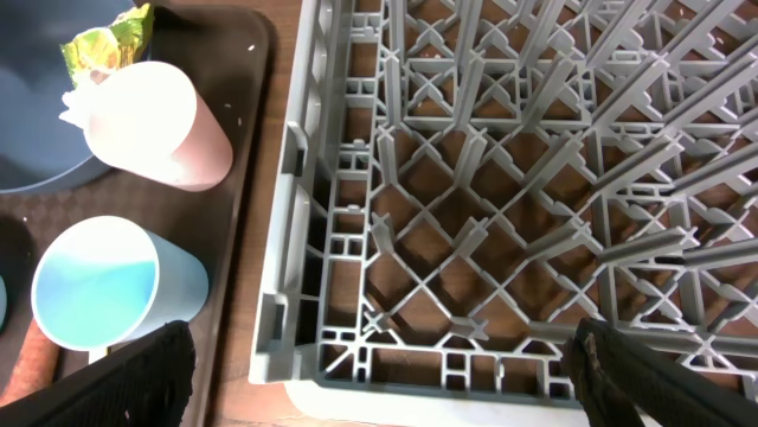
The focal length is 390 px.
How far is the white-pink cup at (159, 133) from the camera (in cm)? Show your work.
True size ≈ 7.5 cm
Edge pixels: (145, 177), (181, 71)
Size in the image = √((181 - 145)² + (177 - 71)²) = 112 px
Depth = focal length × true size / size in the image = 390 × 7.5 / 112 = 26.1 cm
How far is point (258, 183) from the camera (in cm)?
32.2
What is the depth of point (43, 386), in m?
0.28
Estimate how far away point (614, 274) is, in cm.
27.0
